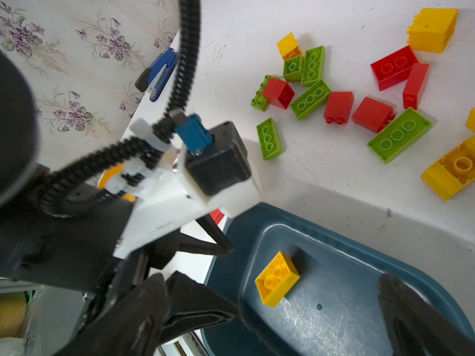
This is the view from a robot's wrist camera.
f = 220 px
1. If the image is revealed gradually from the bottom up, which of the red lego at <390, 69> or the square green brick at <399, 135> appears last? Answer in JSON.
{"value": "the red lego"}
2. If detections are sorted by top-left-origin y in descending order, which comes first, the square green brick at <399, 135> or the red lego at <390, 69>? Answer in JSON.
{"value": "the square green brick"}
